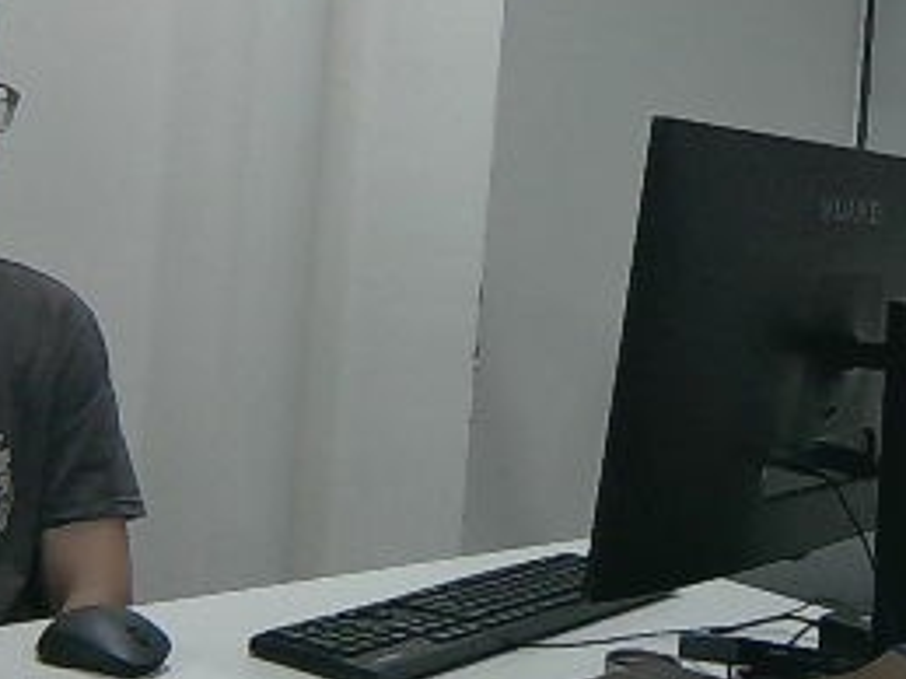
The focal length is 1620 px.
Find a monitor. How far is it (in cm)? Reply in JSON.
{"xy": [792, 260], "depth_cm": 118.3}
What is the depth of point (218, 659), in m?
1.28
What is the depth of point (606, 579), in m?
1.05
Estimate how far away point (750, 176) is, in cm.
112.4
